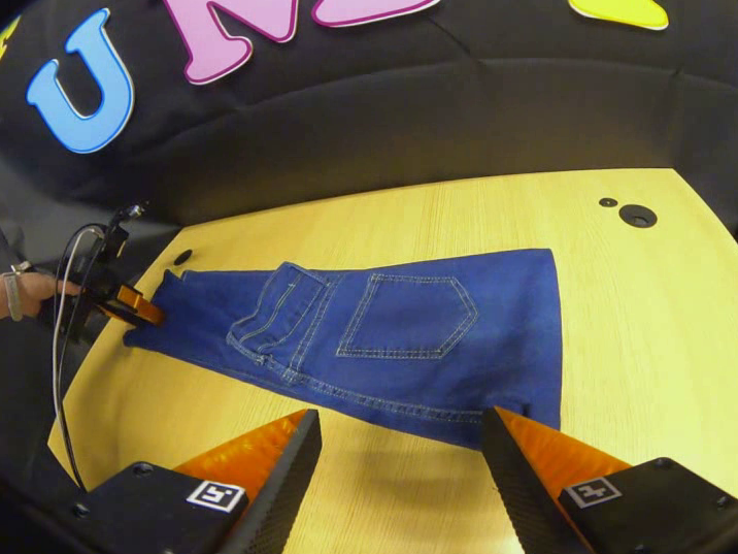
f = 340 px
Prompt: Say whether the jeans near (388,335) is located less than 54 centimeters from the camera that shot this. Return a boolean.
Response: True

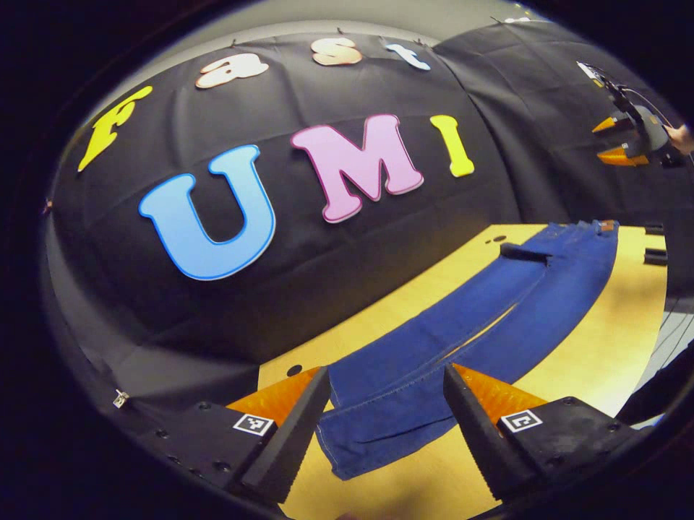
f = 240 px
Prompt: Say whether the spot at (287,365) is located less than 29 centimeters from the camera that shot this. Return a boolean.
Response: False

